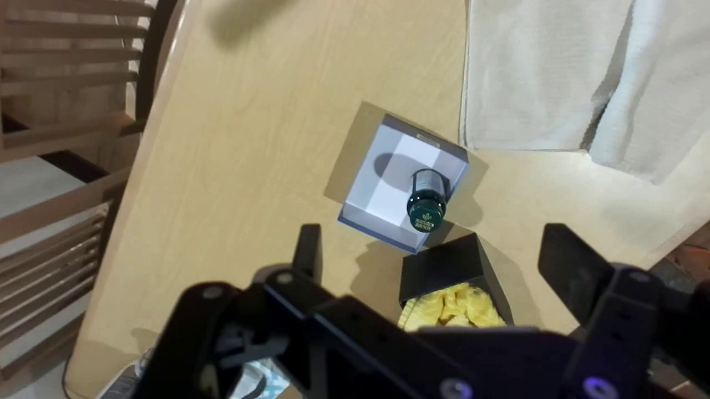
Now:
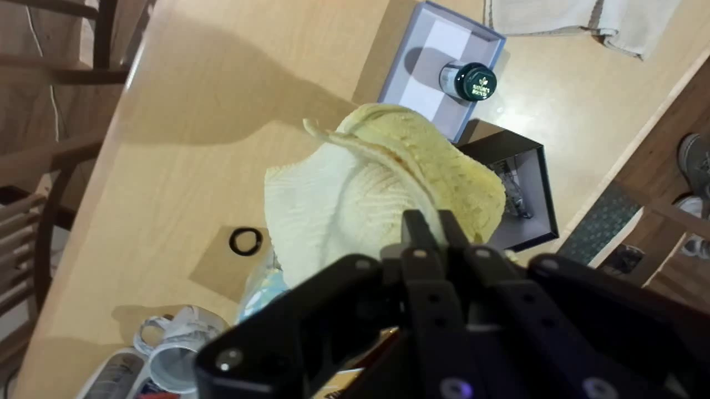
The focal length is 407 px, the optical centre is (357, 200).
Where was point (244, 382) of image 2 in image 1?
on the gripper
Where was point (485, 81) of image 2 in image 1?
[428, 216]
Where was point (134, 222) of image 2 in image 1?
[144, 269]
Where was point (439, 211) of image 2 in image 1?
moved
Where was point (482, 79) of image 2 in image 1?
[426, 215]
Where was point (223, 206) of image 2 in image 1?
[213, 268]
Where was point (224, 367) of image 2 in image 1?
on the gripper
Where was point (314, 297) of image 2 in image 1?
on the gripper
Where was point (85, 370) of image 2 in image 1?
[115, 369]
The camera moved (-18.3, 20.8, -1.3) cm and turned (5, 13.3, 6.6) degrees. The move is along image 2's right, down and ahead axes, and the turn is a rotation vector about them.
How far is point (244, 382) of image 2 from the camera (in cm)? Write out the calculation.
Same point in image 1: it moves with the camera, so can't triangulate
Depth ≈ 8.1 cm
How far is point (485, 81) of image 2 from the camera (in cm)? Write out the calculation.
Same point in image 1: (428, 216)
Lens distortion: small
Corrected for the turn = (428, 216) rotated by (-5, -13.3, -6.6) degrees = (336, 249)
Disparity in y = 249 - 81 = 168 px
Pixels from centre = 249 - 200 = 49 px
Depth = (focal length * move down - pixels from centre * move ahead) / disparity = (407 * 20.8 - 49 * (-1.3)) / 168 = (8465.6 - (-63.7)) / 168 = 8529.3 / 168 = 50.8 cm
